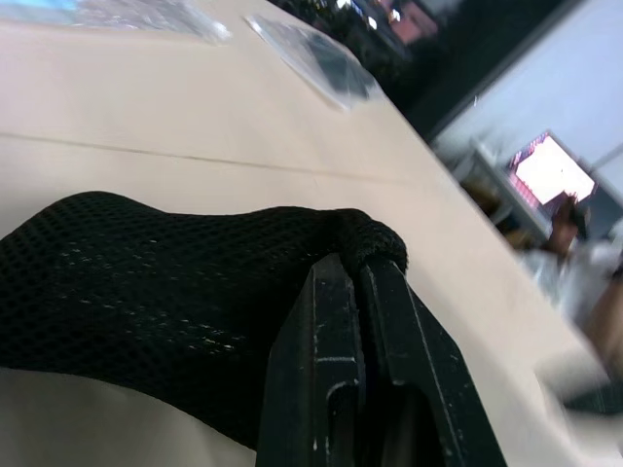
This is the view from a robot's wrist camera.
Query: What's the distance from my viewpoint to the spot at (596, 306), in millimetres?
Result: Maybe 867 mm.
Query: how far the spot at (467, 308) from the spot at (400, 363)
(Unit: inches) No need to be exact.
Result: 13 in
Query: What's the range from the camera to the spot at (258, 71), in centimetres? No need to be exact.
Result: Estimated at 41 cm.
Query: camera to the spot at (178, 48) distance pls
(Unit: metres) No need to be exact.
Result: It's 0.33 m away.
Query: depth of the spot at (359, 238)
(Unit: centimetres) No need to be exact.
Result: 9 cm, roughly.
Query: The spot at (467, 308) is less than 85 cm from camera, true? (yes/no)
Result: Yes
